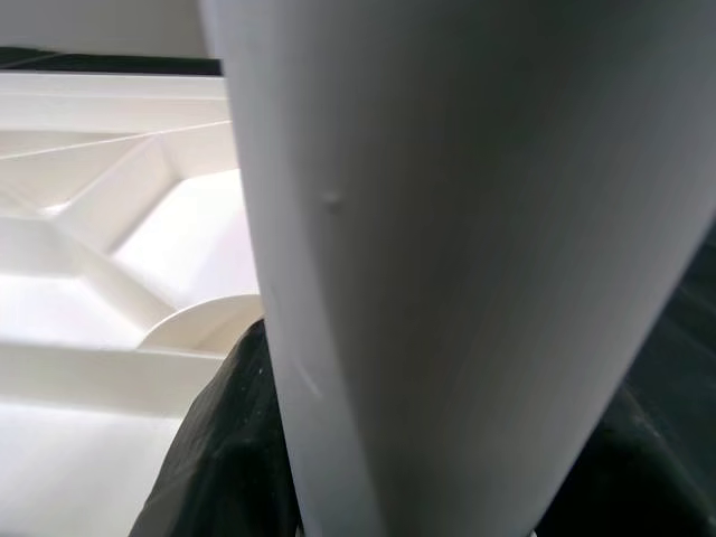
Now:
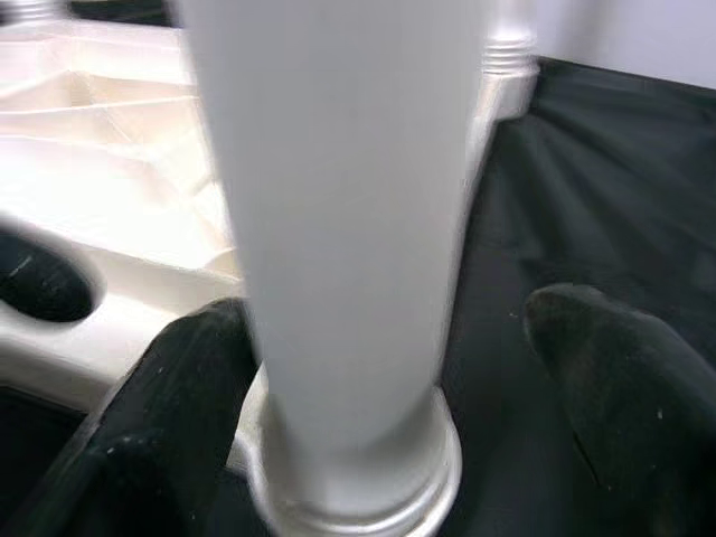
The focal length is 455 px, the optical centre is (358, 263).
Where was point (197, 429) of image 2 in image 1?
on the gripper
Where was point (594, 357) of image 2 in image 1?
on the gripper
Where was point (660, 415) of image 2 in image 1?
on the gripper
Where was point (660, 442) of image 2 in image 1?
on the gripper
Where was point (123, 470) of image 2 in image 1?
on the gripper
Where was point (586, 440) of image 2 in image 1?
on the gripper
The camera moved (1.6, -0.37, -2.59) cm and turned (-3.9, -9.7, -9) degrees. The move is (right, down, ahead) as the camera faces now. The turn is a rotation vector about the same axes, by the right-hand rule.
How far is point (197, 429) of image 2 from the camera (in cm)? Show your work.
In image 1: it moves with the camera, so can't triangulate
Estimated depth ~ 6.4 cm
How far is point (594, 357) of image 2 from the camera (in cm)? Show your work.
In image 1: it moves with the camera, so can't triangulate
Estimated depth ~ 7.4 cm
